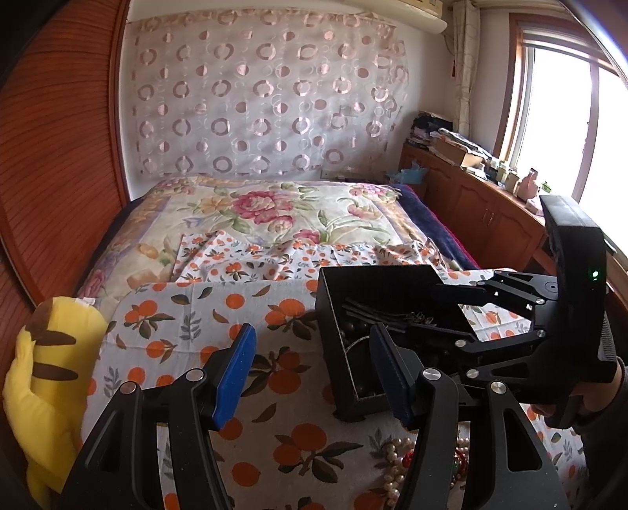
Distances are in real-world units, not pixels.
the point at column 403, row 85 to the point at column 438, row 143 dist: 0.63 metres.
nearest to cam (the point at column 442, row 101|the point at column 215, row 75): The point at column 215, row 75.
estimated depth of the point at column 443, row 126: 1.60 metres.
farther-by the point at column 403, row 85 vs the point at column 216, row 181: 0.38 metres.
